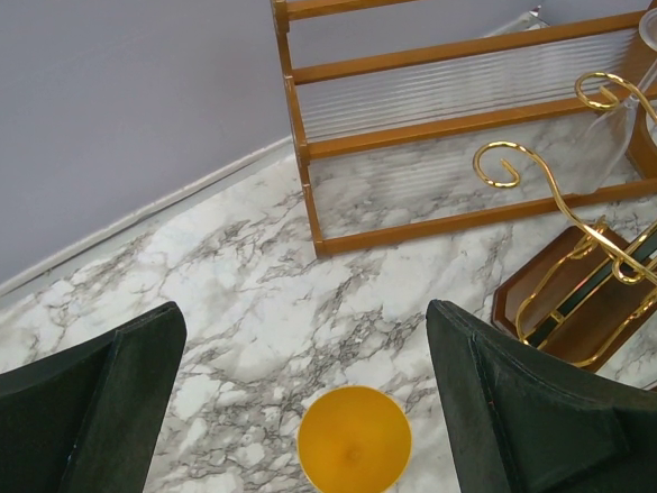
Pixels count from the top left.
[INFO] the spot at pixel (64, 238) depth value: 24 inches.
[INFO] depth to the spot at pixel (288, 377): 20 inches.
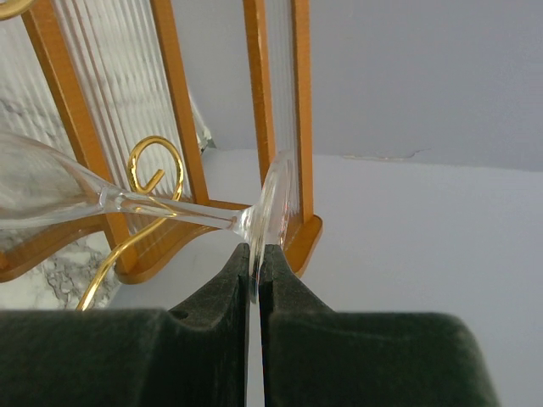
[INFO] the spot at pixel (229, 290) depth value: 3 inches.
[INFO] depth to the spot at pixel (69, 62): 9 inches.
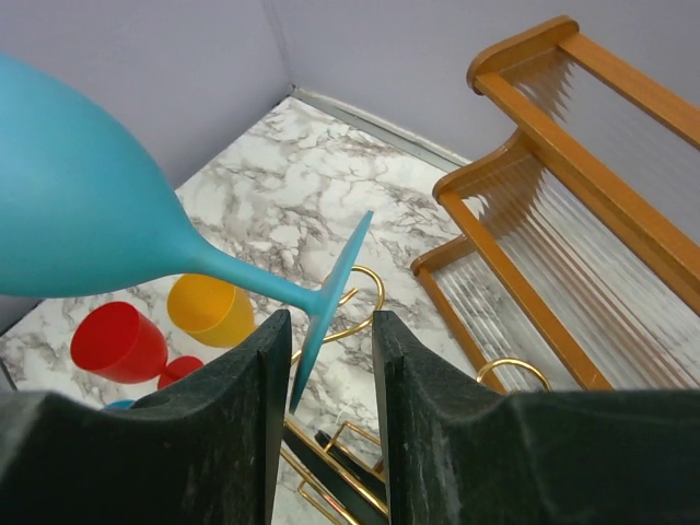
[INFO] the spot at pixel (205, 327) depth value: 19 inches.
[INFO] depth to the spot at pixel (681, 376): 19 inches.
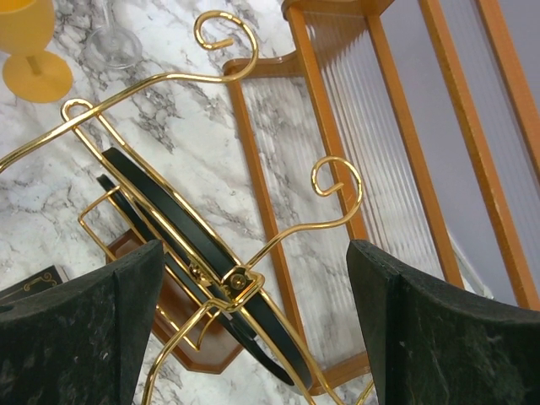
[INFO] the spot at pixel (518, 91) depth value: 12 inches.
[INFO] depth to the spot at pixel (172, 307): 16 inches.
